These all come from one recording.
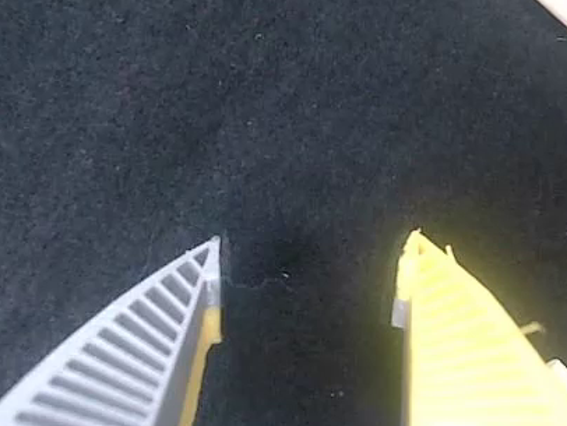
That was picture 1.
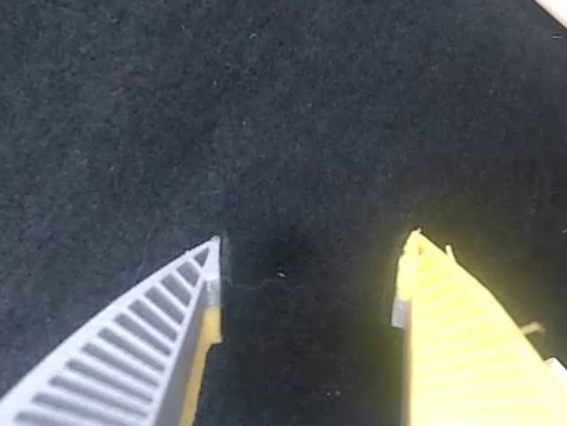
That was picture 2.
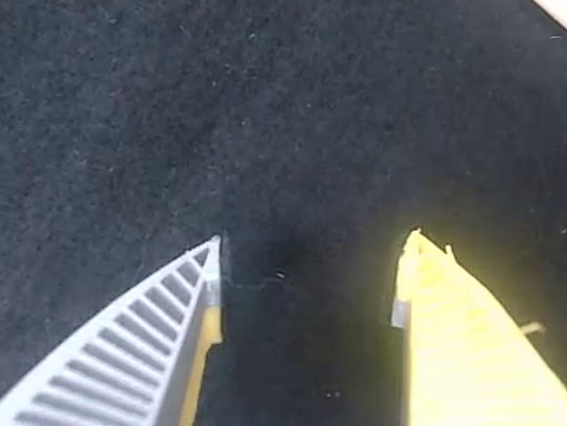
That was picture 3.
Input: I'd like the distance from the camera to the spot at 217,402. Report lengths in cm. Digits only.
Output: 14.7
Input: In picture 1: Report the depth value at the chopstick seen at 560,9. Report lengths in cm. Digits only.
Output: 15.6
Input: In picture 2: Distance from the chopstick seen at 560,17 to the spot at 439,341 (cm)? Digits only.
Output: 9.9
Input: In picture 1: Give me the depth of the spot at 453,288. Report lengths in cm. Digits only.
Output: 11.5
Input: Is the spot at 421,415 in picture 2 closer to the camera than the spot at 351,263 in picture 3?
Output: yes
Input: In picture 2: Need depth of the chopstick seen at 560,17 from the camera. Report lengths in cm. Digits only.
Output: 15.6
